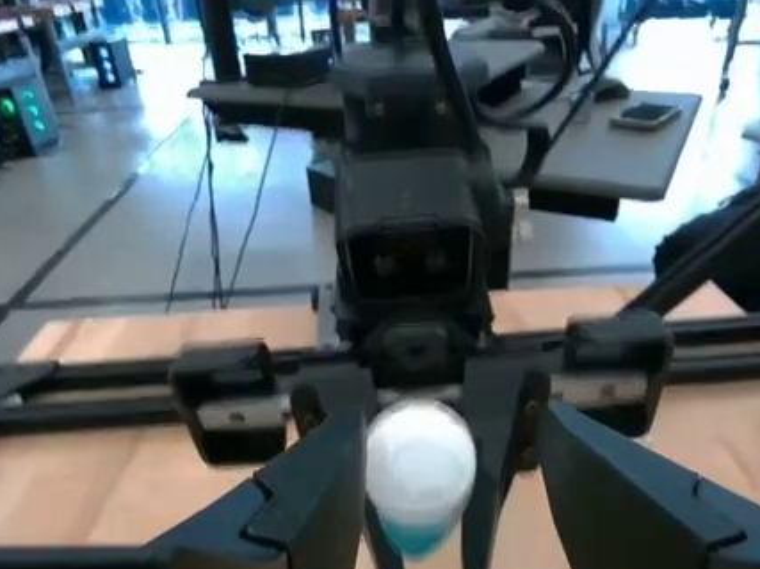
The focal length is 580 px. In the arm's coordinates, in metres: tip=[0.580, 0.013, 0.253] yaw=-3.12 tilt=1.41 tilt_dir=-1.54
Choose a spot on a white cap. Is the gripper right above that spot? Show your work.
White cap: at (419, 456)
Going straight down, the gripper lands at: (450, 454)
Gap right in the picture ≈ -0.006 m
Gap up in the picture ≈ 0.000 m
Picture right, in the arm's axes = (cos(yaw), sin(yaw)) = (cos(-3.12), sin(-3.12)) = (-1.000, -0.022)
Picture up, in the arm's axes = (-sin(yaw), cos(yaw)) = (0.022, -1.000)
Move = gap right × picture right + gap up × picture up = -0.006 × (-1.000, -0.022) + 0.000 × (0.022, -1.000) = (0.006, 0.000) m
Goal = tip + move = (0.580, 0.013) + (0.006, 0.000) = (0.586, 0.013) m
Distance to move = √(0.006² + 0.000²) = 0.006 m
Lined up (within 0.02 m)? 0.006 < 0.02, so yes
